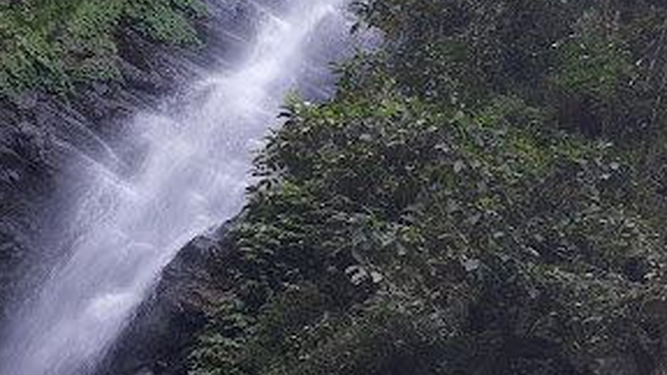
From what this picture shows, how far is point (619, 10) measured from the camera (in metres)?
10.6

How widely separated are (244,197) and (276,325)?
301 cm

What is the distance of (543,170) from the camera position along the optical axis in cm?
763

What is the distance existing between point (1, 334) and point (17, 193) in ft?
5.37

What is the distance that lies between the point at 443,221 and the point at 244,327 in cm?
286

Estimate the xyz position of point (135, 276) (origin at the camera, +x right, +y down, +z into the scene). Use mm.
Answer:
(-2276, 1055, 10507)

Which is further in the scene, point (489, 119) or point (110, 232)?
point (110, 232)

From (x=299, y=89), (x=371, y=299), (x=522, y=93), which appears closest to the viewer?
(x=371, y=299)

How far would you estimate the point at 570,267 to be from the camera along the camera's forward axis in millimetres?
7714

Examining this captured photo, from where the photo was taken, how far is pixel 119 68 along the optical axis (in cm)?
1250

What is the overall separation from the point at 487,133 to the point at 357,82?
2358 millimetres

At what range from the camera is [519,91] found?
9955 mm

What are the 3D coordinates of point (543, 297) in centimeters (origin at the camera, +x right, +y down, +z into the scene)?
(200, 105, 780)

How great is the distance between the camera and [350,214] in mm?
7866

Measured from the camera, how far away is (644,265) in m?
7.89

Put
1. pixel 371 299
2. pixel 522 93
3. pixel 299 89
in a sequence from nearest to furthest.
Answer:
1. pixel 371 299
2. pixel 522 93
3. pixel 299 89

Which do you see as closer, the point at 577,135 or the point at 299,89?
the point at 577,135

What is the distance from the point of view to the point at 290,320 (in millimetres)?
8945

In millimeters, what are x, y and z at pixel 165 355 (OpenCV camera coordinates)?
(-1735, 1791, 9413)

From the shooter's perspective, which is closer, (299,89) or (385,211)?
(385,211)

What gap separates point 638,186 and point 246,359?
4.43m

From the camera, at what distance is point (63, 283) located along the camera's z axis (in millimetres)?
10293

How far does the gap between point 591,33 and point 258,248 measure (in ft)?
15.8
